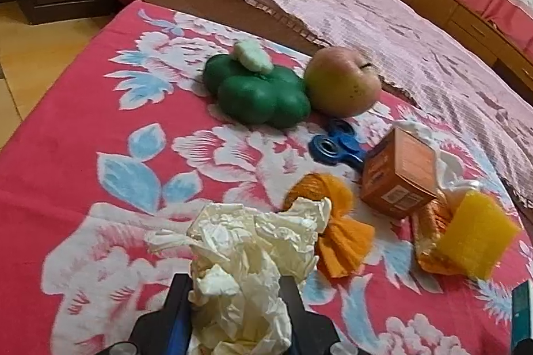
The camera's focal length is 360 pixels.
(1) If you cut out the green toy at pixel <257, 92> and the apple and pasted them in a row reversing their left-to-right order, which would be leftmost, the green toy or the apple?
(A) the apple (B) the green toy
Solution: A
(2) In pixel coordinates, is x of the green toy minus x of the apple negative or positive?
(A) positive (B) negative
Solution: B
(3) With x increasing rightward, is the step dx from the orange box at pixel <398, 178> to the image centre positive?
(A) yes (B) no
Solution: B
